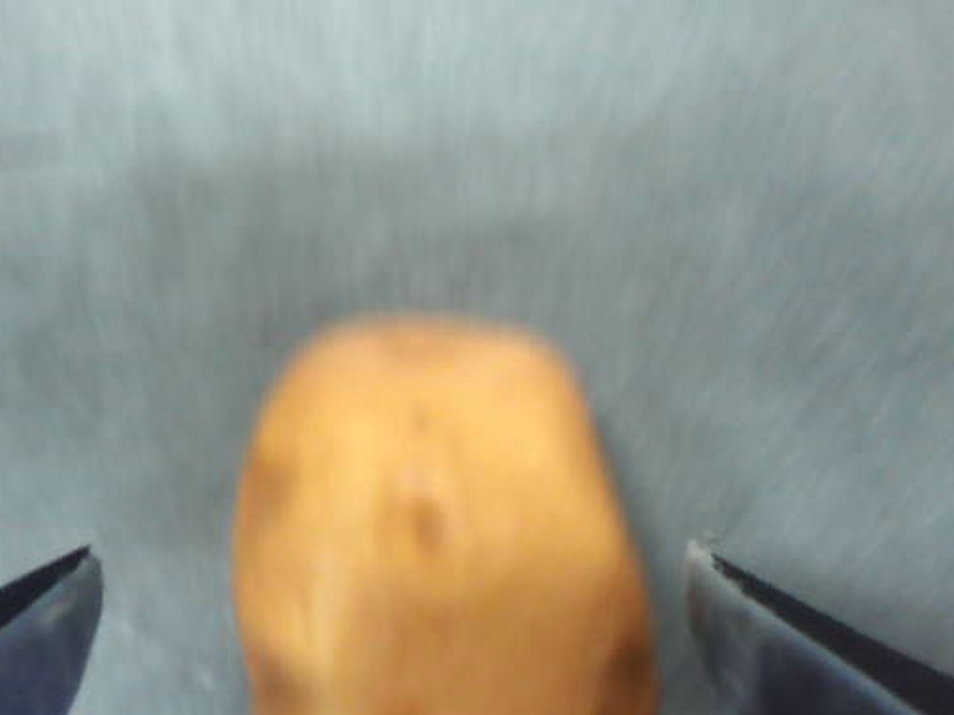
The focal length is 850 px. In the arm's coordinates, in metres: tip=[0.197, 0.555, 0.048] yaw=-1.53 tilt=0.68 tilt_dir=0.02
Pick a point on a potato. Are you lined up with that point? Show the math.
Potato: pixel (442, 578)
Spot straight below the gripper: (408, 569)
Error right in the picture ~ 0.004 m
Error up in the picture ~ -0.004 m
Picture right, in the arm's axes = (cos(yaw), sin(yaw)) = (cos(-1.53), sin(-1.53)) = (0.041, -0.999)
Picture up, in the arm's axes = (-sin(yaw), cos(yaw)) = (0.999, 0.041)
Move = error right * picture right + error up * picture up = 0.004 * (0.041, -0.999) + (-0.004) * (0.999, 0.041) = (-0.004, -0.004) m
Target = tip + move = (0.197, 0.555) + (-0.004, -0.004) = (0.193, 0.551) m
Distance to move = sqrt((-0.004)**2 + (-0.004)**2) = 0.006 m
Lined up (within 0.02 m)? 0.006 < 0.02, so yes
